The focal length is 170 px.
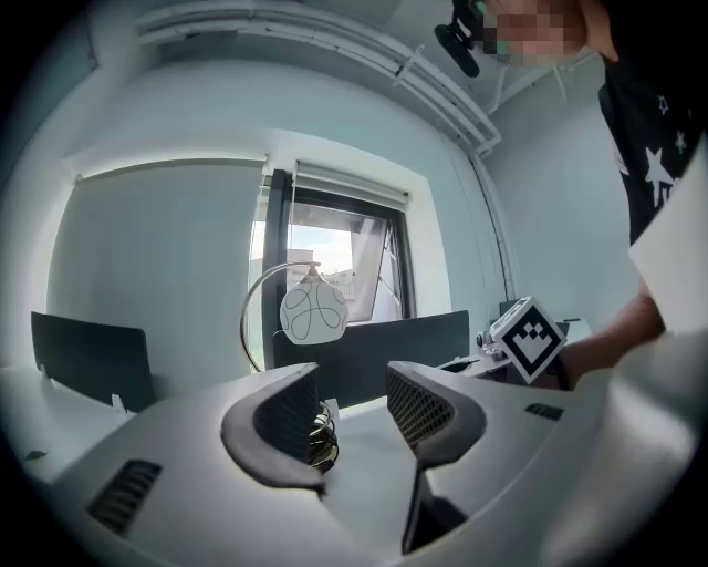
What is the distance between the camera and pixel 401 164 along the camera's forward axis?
0.77 m

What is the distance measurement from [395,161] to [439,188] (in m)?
0.37

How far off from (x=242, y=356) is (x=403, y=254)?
1.00m

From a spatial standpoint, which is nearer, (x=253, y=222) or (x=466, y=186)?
(x=253, y=222)

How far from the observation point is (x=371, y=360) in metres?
0.45

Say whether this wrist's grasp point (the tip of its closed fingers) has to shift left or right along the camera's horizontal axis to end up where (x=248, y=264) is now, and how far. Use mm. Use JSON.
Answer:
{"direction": "left", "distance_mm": 394}

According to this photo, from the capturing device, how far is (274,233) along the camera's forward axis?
694 mm

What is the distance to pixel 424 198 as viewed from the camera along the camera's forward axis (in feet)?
2.92

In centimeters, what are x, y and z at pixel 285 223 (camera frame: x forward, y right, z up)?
(74.5, -32.7, 28.9)

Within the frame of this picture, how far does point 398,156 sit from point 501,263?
4.586ft

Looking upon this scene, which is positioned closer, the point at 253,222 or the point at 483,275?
the point at 253,222

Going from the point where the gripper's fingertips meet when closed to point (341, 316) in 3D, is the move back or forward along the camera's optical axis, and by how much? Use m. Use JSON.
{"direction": "forward", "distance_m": 0.185}

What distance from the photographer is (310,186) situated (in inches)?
29.74

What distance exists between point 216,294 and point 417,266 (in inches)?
39.35

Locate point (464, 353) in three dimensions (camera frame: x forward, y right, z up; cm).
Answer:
(64.3, 49.8, -32.1)

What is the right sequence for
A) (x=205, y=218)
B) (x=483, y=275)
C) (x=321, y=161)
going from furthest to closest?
(x=483, y=275) > (x=321, y=161) > (x=205, y=218)

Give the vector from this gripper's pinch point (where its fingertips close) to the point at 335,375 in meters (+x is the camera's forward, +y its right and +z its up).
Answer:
(0.299, -0.056, -0.194)

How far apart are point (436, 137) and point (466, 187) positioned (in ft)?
1.82

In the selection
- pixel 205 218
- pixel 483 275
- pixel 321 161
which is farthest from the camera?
pixel 483 275

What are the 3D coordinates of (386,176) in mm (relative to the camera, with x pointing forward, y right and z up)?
(856, 187, 613)

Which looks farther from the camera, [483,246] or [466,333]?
[483,246]

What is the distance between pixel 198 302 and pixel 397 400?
66.5 cm

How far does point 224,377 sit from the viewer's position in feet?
1.46

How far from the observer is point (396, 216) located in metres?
1.06

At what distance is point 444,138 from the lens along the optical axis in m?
1.25

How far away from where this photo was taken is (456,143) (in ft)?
4.63

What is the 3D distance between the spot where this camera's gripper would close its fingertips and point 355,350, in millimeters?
355
